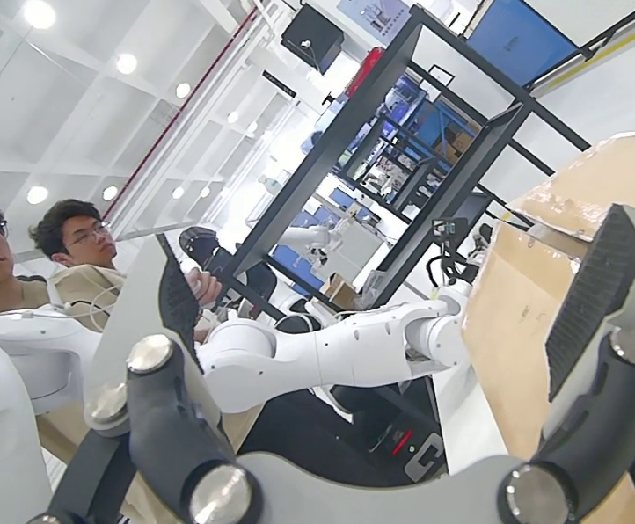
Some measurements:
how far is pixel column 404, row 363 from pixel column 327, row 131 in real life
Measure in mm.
547 mm

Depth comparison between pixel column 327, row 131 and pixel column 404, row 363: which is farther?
Pixel column 327, row 131

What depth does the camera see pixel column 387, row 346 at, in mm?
683 mm

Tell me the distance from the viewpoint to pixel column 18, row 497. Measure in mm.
452 mm

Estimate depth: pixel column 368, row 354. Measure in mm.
697 mm

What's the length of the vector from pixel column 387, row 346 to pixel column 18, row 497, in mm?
441 mm

